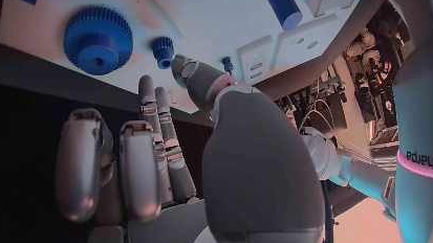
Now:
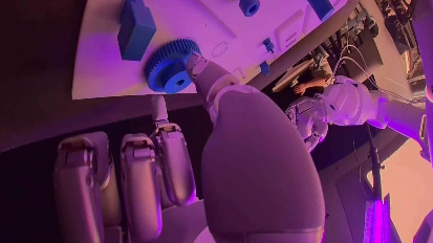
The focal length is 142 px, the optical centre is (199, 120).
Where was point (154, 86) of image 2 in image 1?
[70, 54]
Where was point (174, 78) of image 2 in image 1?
[88, 50]
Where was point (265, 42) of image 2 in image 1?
[224, 60]
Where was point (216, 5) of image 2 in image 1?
out of view
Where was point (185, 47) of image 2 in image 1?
[109, 19]
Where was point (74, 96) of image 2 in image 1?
[1, 39]
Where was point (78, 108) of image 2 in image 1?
[6, 56]
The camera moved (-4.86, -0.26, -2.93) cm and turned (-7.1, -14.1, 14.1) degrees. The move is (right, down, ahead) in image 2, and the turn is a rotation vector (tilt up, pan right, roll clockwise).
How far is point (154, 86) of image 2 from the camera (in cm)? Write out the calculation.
Same point in image 1: (70, 54)
Lens distortion: too large to triangulate
Depth by eye ≈ 13.7 cm
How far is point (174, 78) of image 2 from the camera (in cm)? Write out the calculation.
Same point in image 1: (88, 50)
Lens distortion: too large to triangulate
Depth by eye ≈ 12.9 cm
